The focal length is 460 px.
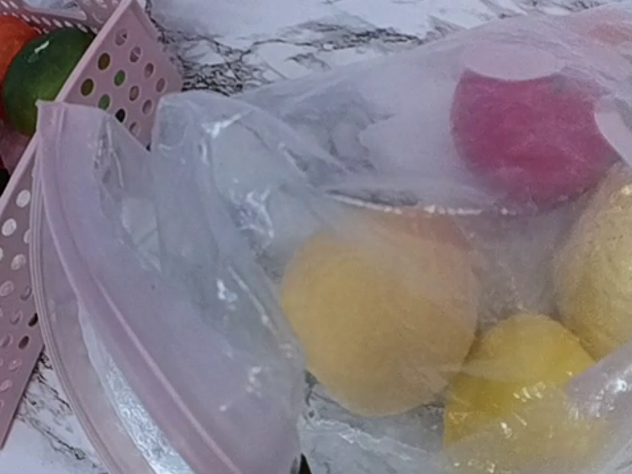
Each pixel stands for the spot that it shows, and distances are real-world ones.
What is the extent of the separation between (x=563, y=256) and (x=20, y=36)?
342mm

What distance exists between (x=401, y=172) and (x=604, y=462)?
0.17 metres

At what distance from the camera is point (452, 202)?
0.21m

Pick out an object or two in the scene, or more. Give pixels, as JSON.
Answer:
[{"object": "zip-top bag", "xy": [183, 328]}]

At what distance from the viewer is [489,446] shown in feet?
0.50

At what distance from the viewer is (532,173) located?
7.51 inches

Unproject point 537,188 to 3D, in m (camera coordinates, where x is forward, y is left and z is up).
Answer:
(0.192, -0.102, 0.022)

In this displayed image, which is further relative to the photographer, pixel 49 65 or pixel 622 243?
pixel 49 65

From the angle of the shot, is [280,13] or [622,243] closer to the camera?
[622,243]

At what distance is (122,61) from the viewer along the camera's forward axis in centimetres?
19.5

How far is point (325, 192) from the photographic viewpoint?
22.1 centimetres

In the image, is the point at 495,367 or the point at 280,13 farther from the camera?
the point at 280,13

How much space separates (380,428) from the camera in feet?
0.58

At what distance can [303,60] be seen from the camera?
252 mm

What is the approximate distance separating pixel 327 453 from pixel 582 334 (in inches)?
4.65

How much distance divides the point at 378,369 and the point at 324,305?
3.2 centimetres

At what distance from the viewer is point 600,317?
0.15m

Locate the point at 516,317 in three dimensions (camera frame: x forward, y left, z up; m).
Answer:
(0.172, -0.082, -0.032)
